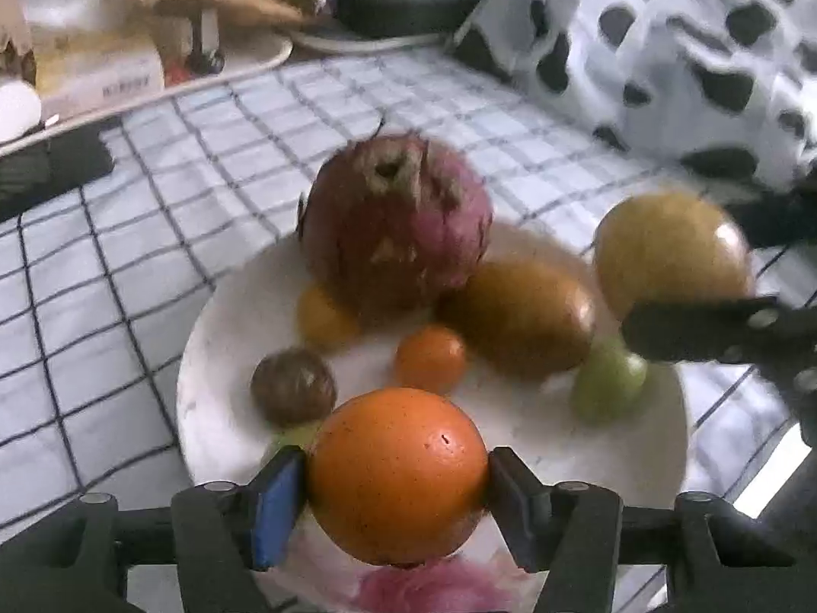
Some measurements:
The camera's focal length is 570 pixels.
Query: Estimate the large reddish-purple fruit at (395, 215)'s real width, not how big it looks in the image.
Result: 7.6 centimetres
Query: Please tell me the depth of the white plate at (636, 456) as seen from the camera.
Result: 20.9 centimetres
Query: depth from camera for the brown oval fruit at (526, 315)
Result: 22.7 centimetres
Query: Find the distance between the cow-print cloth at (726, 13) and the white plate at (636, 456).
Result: 52.8 centimetres
